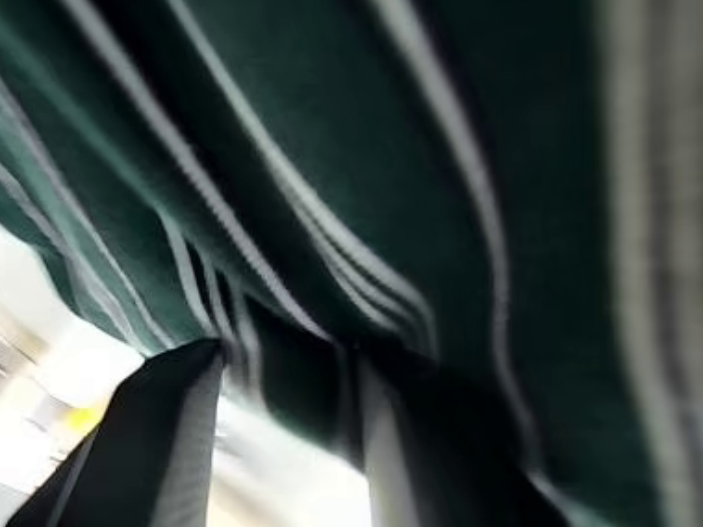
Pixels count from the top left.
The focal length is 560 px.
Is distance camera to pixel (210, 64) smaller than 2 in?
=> Nope.
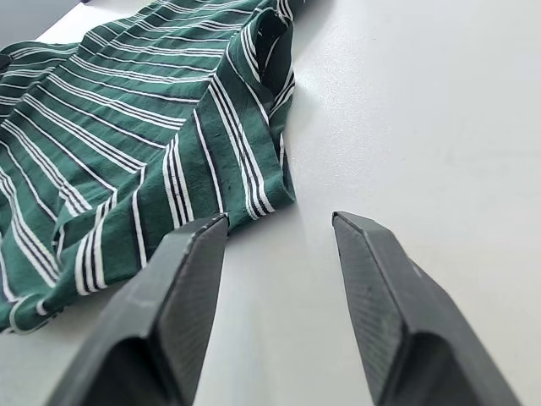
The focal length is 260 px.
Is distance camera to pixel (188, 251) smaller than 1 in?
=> Nope.
